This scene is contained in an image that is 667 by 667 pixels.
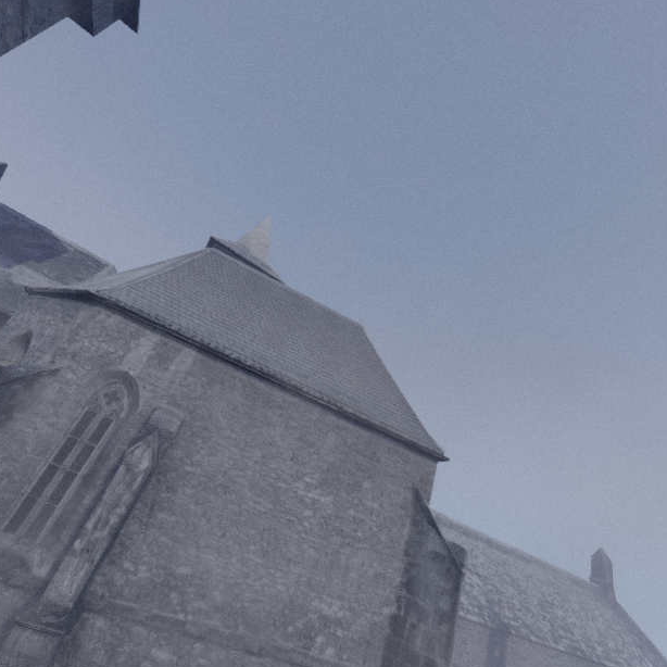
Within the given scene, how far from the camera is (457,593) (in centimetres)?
801

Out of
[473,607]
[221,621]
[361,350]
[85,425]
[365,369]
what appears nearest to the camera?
[221,621]

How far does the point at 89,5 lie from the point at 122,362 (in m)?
8.91

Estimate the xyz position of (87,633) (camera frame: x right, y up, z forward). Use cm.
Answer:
(-441, -537, 619)

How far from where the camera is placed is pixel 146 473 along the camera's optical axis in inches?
256

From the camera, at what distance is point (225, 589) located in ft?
23.8

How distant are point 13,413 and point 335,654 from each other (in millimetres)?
8367

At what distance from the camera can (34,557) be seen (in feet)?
21.3

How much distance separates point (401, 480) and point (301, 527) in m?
2.95

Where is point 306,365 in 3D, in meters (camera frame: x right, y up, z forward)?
(-0.80, -0.94, 10.35)

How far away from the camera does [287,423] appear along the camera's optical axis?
891 centimetres

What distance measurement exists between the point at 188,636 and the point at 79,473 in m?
3.89

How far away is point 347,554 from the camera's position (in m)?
8.33

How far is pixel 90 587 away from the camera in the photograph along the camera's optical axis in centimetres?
654

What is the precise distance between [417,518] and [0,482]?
30.1 ft

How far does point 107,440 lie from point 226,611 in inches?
173

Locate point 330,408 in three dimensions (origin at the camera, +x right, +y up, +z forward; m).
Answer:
(-0.08, -2.01, 9.29)

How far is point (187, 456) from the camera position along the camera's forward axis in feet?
25.8

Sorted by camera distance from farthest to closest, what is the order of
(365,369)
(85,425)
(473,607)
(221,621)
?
(473,607)
(365,369)
(85,425)
(221,621)

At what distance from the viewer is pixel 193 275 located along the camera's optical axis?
11245mm

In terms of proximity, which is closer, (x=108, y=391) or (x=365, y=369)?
(x=108, y=391)

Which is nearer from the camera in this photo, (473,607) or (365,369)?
(365,369)

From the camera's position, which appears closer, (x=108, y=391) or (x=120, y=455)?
(x=120, y=455)
